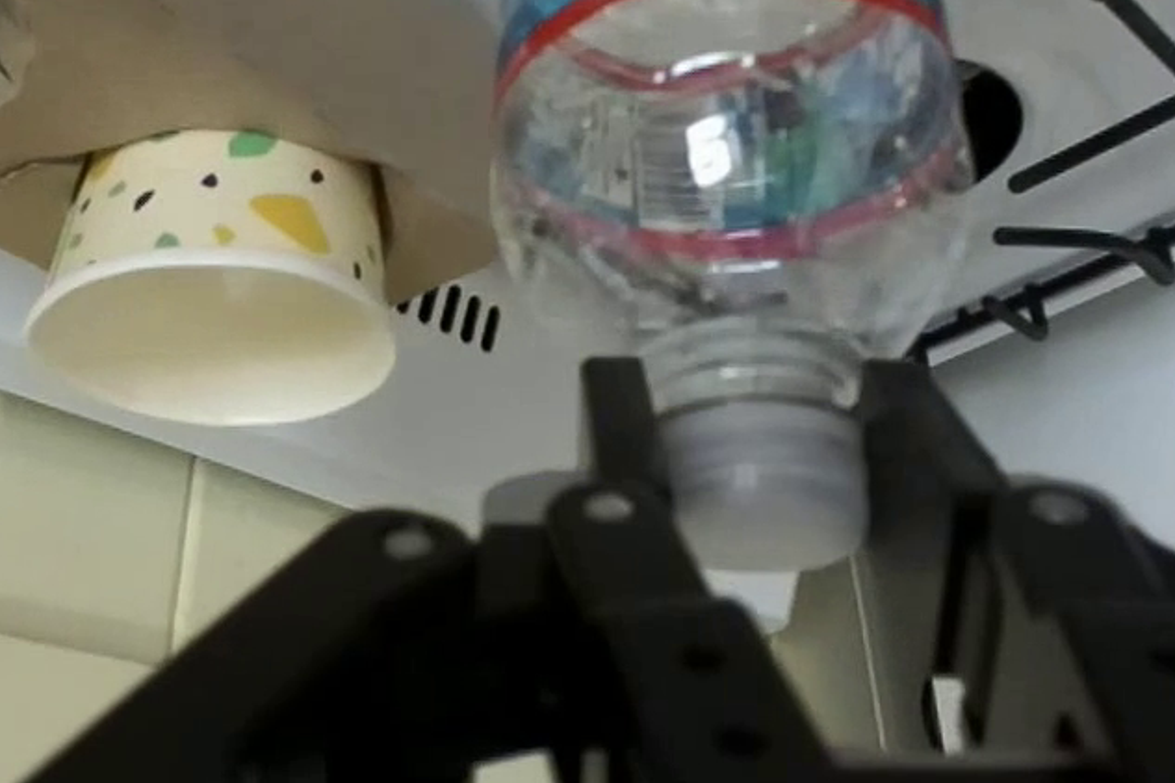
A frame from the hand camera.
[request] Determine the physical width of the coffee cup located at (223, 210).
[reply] 0.078m
